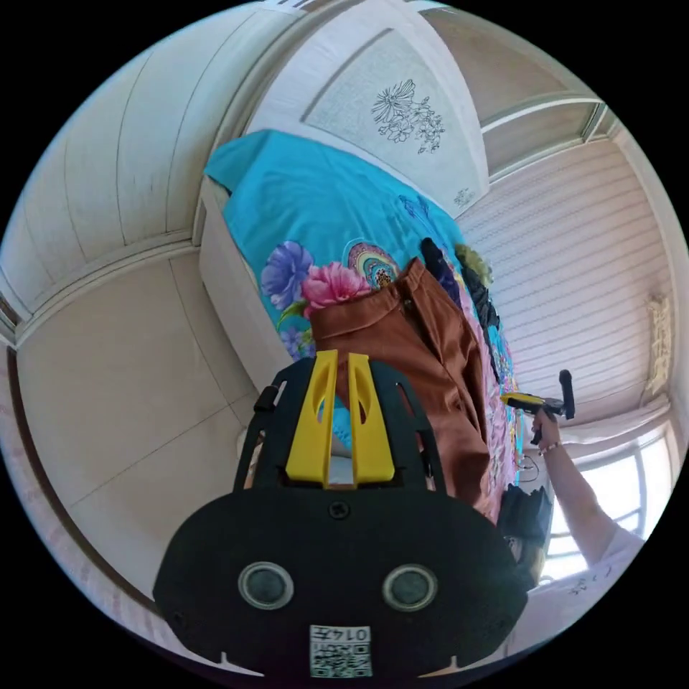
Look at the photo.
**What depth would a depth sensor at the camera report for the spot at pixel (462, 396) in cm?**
39.7 centimetres.

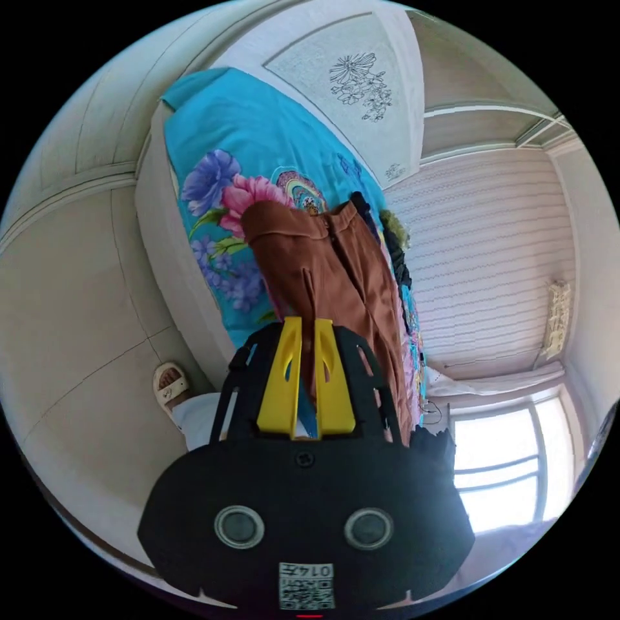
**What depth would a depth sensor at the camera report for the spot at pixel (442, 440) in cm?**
81.0 centimetres.

